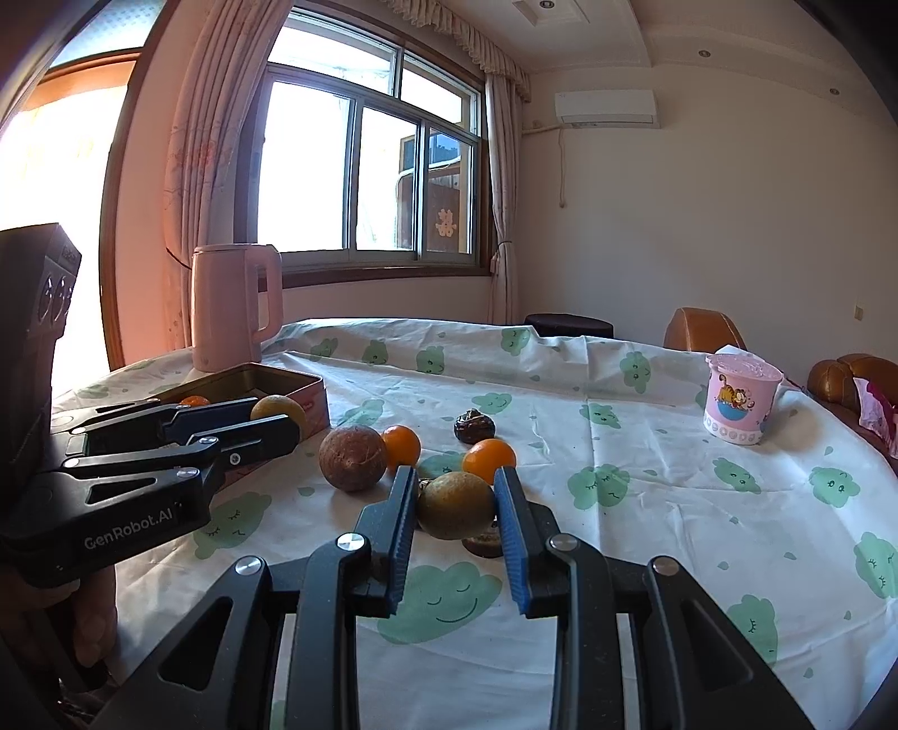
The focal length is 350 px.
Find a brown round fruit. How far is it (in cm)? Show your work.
Position in the image: (353, 452)
Edges: (348, 426), (357, 490)
Span in the image = √((357 − 348)² + (490 − 426)²) = 65 px
True span ≈ 4.4 cm
Depth = focal length × true span / span in the image = 350 × 4.4 / 65 = 23.7 cm
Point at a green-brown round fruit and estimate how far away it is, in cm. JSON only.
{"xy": [456, 505], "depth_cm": 10.7}
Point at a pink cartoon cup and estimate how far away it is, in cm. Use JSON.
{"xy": [743, 383], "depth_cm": 26.8}
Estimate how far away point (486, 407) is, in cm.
38.6
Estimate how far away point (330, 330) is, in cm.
55.5
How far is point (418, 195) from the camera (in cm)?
181.0
